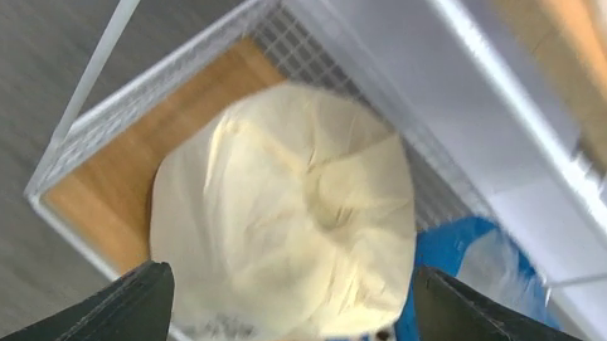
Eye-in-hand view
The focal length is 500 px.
Lateral offset, tool tip to the cream ragged roll seen at (283,232)? Reply in plain English.
=> Close to 0.004 m left.
How far is the cream ragged roll seen at (283,232) from where the picture was taken? Reply in plain English.
=> About 0.189 m.
